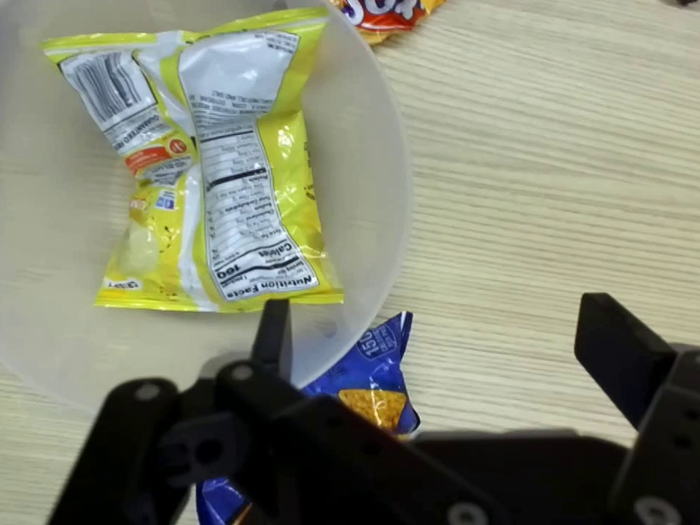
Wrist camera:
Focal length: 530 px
depth to the point at (278, 410) - 9.7cm
distance from camera to the point at (119, 207) - 29.5cm
which nearer the point at (286, 274) vs the point at (460, 187) - The point at (286, 274)
distant one of the point at (120, 351), the point at (542, 24) - The point at (542, 24)
the point at (440, 388) observed depth - 33.6cm
point-to-point distance the point at (542, 24)–the point at (440, 388) - 23.0cm
point-to-point distance the point at (120, 351)–the point at (286, 274) - 9.5cm
